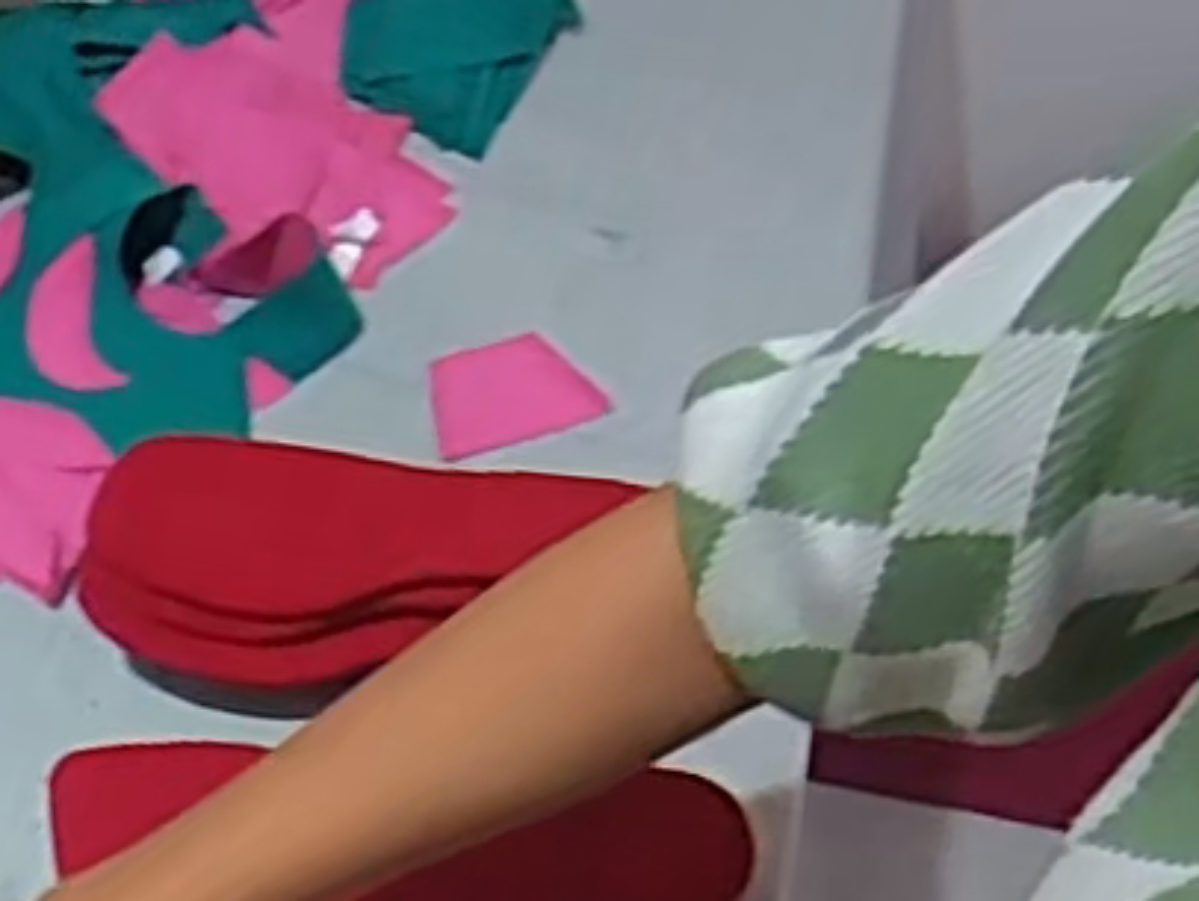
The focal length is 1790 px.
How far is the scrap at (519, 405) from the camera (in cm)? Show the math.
Edge pixels: (435, 438), (607, 393)
Physical span ≈ 8.1 cm
Apparent span = √((607 − 435)² + (438 − 393)²) = 178 px
Distance = focal length × physical span / apparent span = 1790 × 8.1 / 178 = 81.5 cm
